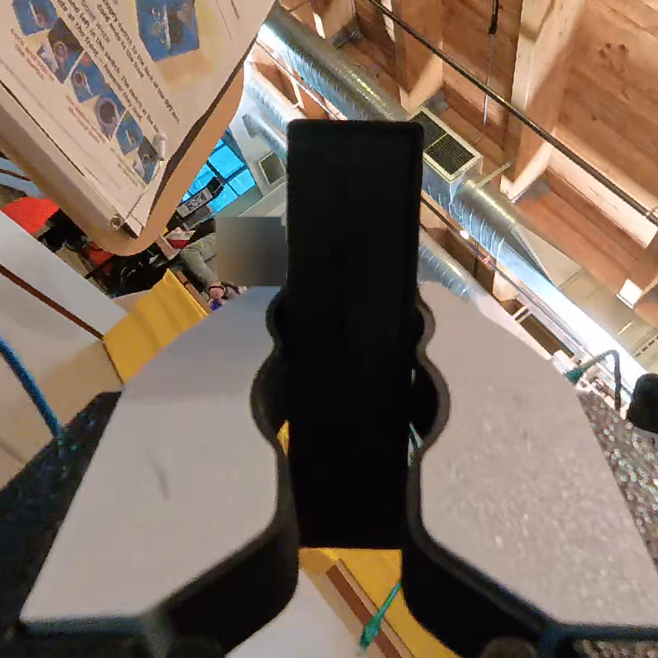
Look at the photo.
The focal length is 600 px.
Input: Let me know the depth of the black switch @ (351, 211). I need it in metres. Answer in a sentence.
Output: The range from the camera to the black switch @ (351, 211) is 0.107 meters.
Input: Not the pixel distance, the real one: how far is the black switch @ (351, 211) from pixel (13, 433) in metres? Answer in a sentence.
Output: The Euclidean distance from the black switch @ (351, 211) to pixel (13, 433) measures 0.290 meters.
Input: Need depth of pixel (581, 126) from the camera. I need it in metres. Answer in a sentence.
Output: Seen from the camera, pixel (581, 126) lies at a depth of 4.064 meters.
